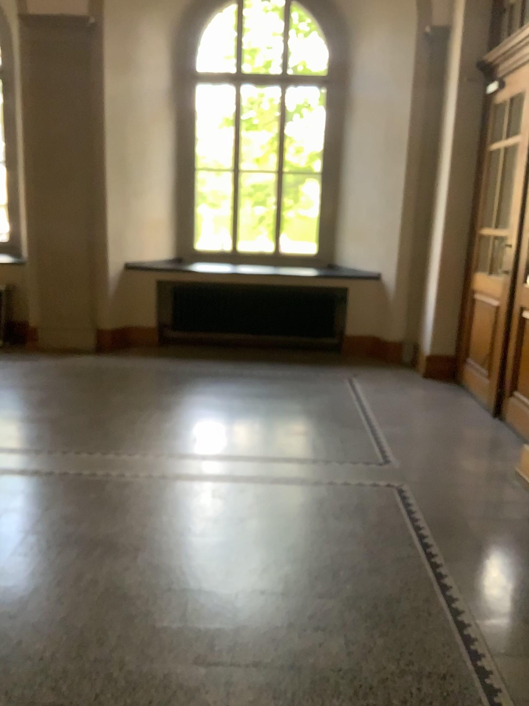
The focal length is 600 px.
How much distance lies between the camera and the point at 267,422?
4.34 meters

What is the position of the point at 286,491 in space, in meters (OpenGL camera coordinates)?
(0.13, -0.80, -3.27)

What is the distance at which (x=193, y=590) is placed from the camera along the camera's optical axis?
2.37m

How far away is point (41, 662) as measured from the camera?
1.97 m

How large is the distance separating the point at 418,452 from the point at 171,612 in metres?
2.16

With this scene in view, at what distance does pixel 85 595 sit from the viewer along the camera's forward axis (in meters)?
2.31

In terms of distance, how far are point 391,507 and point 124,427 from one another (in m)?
1.95

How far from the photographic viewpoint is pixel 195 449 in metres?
3.81

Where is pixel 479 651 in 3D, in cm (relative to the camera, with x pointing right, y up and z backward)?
(76, -107, -210)

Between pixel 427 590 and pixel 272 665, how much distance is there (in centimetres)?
76

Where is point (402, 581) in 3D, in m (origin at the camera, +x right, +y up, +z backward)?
(0.57, -0.98, -2.47)

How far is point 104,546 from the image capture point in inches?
105

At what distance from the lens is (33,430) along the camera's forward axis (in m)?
4.06

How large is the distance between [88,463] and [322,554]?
1594mm

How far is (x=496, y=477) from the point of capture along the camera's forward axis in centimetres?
356

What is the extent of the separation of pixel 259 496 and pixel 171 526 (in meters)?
0.54

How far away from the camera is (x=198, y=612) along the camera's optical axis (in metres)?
2.24
